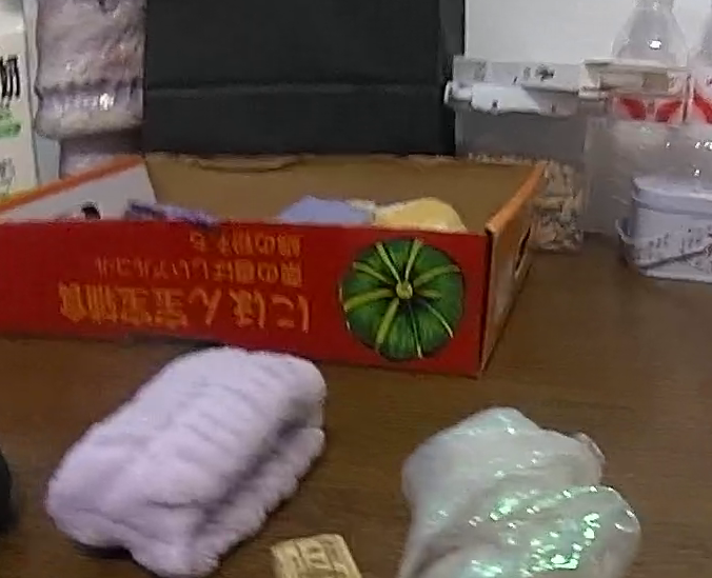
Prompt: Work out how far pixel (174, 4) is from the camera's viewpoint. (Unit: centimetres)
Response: Somewhere near 60.1 centimetres.

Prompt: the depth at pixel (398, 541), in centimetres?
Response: The depth is 23.7 centimetres.

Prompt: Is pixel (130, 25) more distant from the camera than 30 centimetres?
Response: yes

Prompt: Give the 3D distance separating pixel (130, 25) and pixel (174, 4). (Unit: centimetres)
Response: Just about 5.0 centimetres.

